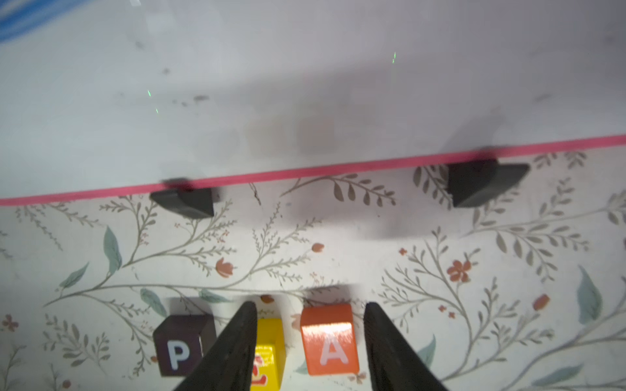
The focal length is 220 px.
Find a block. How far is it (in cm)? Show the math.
Position in the image: (327, 325)
Edge pixels: (303, 344), (355, 337)
Size in pixels = sqrt((355 - 303)**2 + (344 - 337)**2) = 52 px
True size ~ 2.9 cm
Depth = focal length * true size / size in pixels = 220 * 2.9 / 52 = 12.3 cm
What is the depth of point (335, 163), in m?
0.10
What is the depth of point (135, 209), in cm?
13.3
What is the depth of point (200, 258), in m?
0.13
